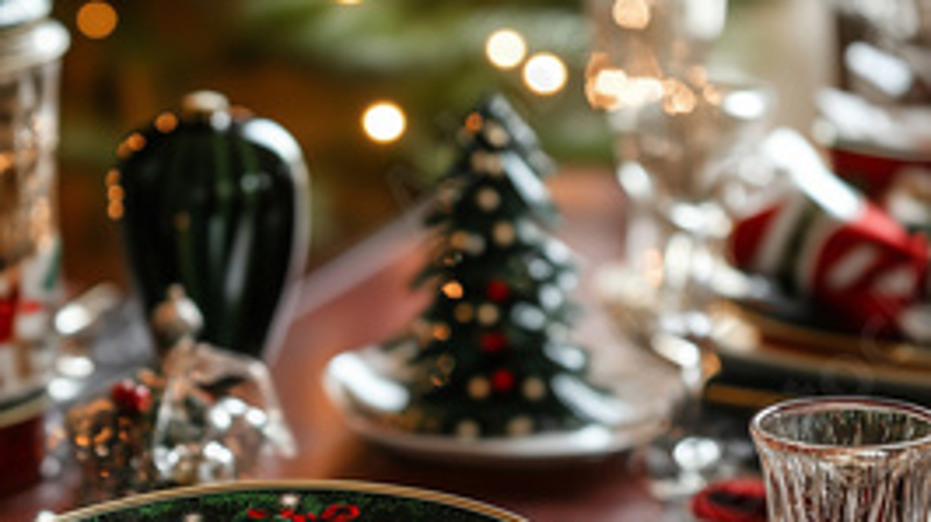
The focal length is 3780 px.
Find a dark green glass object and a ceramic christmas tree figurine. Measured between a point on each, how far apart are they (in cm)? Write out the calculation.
Dark green glass object: at (215, 218), depth ≈ 129.5 cm
Ceramic christmas tree figurine: at (498, 299), depth ≈ 131.7 cm
Difference in the image plane ≈ 10.2 cm
Depth difference = 131.7 - 129.5 = 2.2 cm
Total distance = √(difference in the image plane² + depth difference²) = √(10.2² + 2.2²) = 10.4 cm
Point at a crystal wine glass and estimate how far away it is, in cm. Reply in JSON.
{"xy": [670, 169], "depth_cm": 140.7}
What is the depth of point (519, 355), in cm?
130.2
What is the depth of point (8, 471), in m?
1.253
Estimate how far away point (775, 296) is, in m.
1.377
